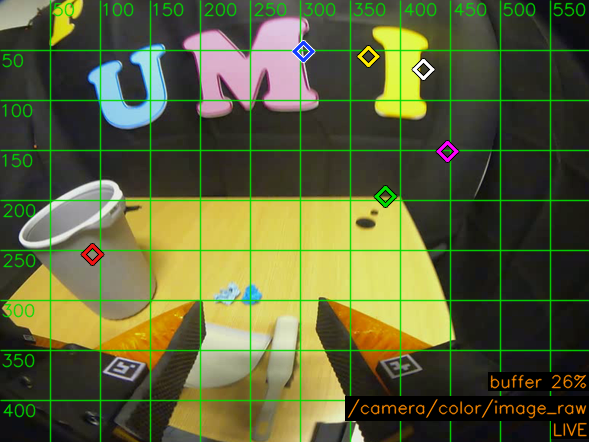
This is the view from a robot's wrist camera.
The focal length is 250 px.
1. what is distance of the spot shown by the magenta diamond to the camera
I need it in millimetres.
553 millimeters.
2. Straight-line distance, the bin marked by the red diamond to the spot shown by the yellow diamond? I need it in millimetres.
658 millimeters.
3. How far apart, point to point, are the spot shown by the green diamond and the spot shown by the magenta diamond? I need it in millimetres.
233 millimeters.
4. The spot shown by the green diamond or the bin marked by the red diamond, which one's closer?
The bin marked by the red diamond.
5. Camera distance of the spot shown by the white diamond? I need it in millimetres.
423 millimeters.
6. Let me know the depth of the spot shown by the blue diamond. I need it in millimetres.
435 millimeters.
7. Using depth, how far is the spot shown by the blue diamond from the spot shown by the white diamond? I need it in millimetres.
280 millimeters.
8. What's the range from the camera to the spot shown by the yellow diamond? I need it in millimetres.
427 millimeters.
